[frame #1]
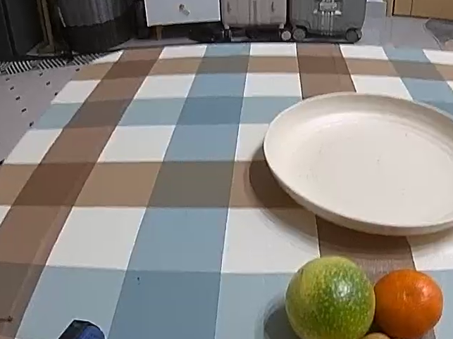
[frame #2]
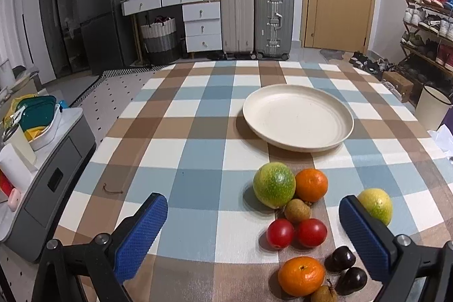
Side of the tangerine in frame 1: right.
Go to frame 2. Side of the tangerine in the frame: right.
